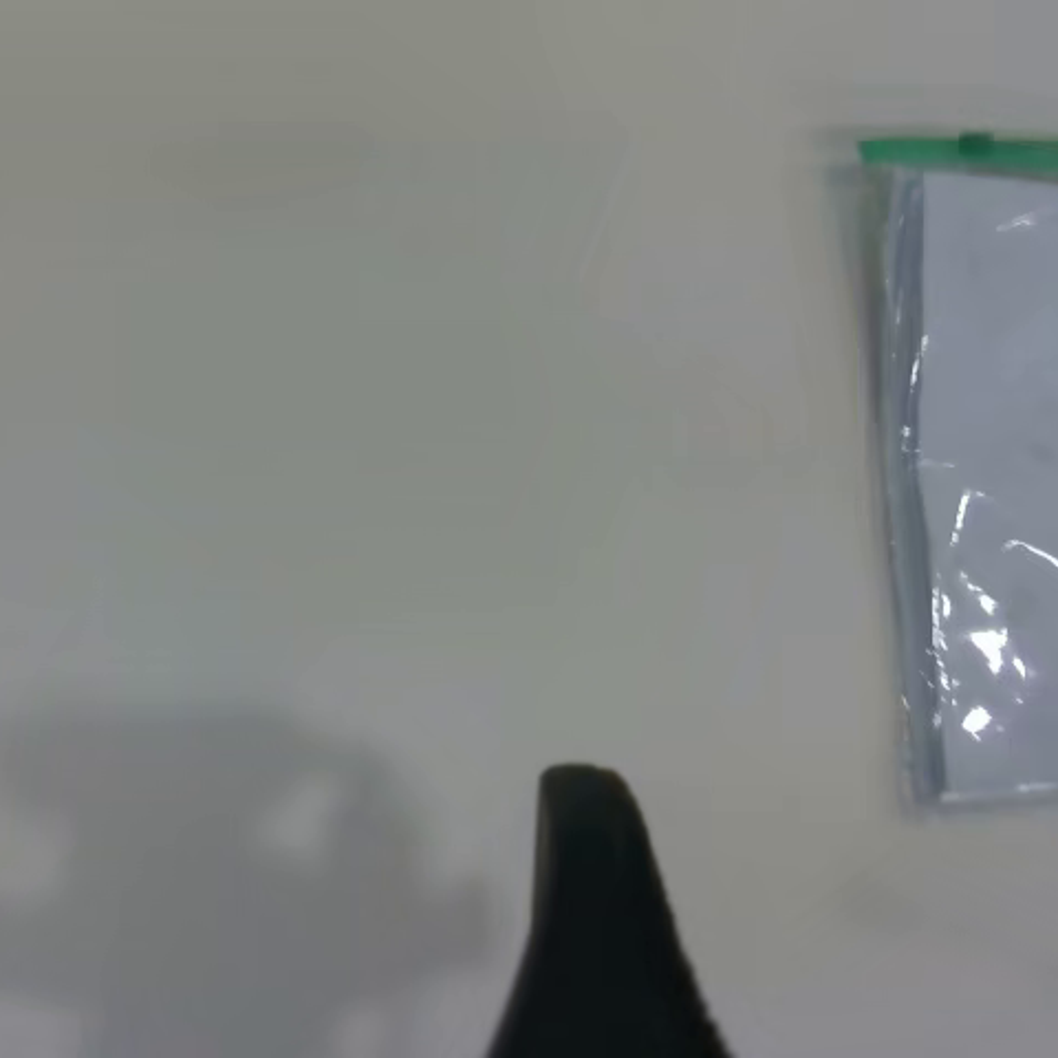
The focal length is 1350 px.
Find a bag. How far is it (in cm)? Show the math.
Pixel: (988, 488)
Opposite edges: (962, 135), (962, 805)
Span in the image = 805 − 135 = 670 px
Real span ≈ 24.7 cm
Distance from the camera = focal length × real span ÷ span in the image = 1350 × 24.7 ÷ 670 = 49.8 cm
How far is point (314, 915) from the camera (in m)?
0.44
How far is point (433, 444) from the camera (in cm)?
47.3
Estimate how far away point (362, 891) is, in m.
0.44
